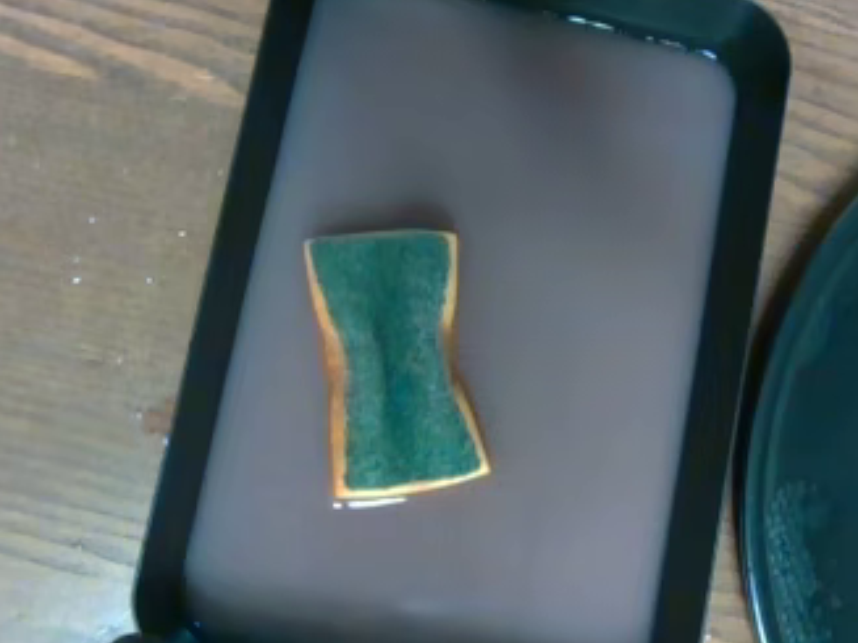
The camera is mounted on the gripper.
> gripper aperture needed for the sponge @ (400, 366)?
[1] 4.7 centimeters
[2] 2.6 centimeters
1
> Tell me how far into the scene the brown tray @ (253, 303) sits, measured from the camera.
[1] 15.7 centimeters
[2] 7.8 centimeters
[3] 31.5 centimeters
3
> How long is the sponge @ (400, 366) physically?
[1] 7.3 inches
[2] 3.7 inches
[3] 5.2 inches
2
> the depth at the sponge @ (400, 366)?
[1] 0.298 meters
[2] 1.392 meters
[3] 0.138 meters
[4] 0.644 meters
1
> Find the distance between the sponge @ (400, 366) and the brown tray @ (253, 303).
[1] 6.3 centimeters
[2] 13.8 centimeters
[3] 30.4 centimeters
1
